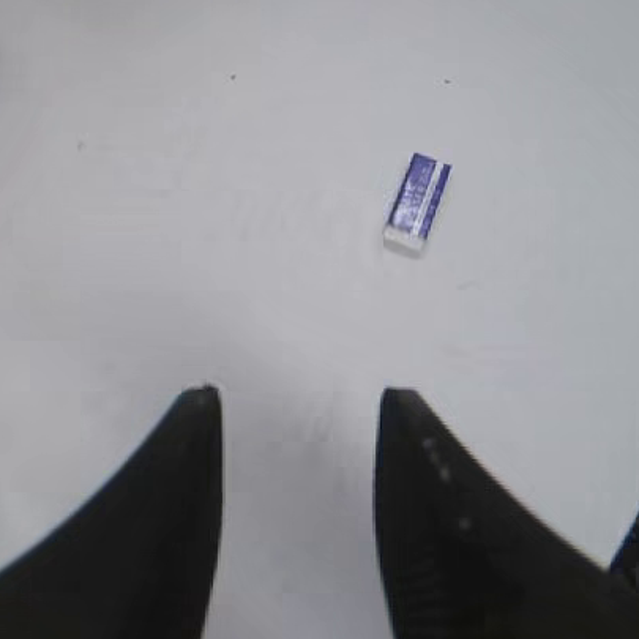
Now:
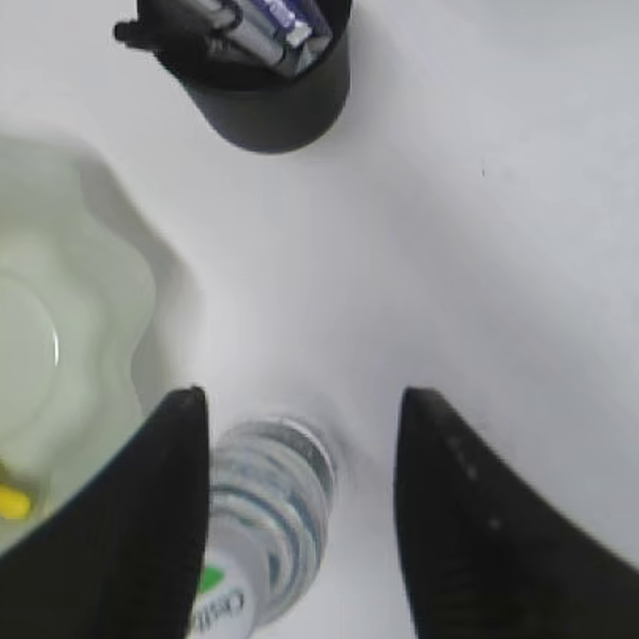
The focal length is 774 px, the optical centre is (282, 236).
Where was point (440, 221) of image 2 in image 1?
[43, 194]
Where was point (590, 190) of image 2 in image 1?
[189, 149]
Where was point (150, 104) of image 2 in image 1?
out of view
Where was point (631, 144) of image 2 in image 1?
[222, 107]
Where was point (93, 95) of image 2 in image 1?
out of view
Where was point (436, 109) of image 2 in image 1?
[33, 94]
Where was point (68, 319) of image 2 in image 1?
out of view
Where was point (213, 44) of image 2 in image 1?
out of view
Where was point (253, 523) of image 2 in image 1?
out of view
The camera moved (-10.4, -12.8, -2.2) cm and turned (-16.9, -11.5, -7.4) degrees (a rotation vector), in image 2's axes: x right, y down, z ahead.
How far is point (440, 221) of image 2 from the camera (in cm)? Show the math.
Same point in image 1: (43, 194)
Lens distortion: small
Without the rotation = (43, 194) rotated by (16.9, 11.5, 7.4) degrees = (218, -61)
Disparity in y = -61 - 221 = -282 px
Pixels from centre = -61 - 236 = -297 px
Depth = (focal length * move down - pixels from centre * move ahead) / disparity = (774 * (-12.8) - (-297) * (-2.2)) / (-282) = (-9907.2 - 653.4) / (-282) = -10560.6 / (-282) = 37.4 cm
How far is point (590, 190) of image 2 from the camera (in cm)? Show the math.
Same point in image 1: (189, 149)
Lens distortion: small
Without the rotation = (189, 149) rotated by (16.9, 11.5, 7.4) degrees = (373, -99)
Disparity in y = -99 - 190 = -289 px
Pixels from centre = -99 - 236 = -335 px
Depth = (focal length * move down - pixels from centre * move ahead) / disparity = (774 * (-12.8) - (-335) * (-2.2)) / (-289) = (-9907.2 - 737) / (-289) = -10644.2 / (-289) = 36.8 cm
